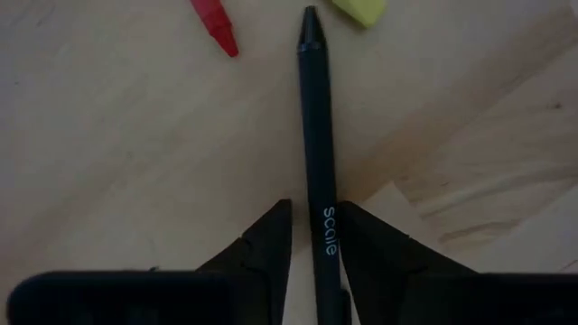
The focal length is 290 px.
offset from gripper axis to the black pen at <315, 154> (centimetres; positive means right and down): [-0.2, -2.7]
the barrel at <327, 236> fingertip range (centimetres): 1.5
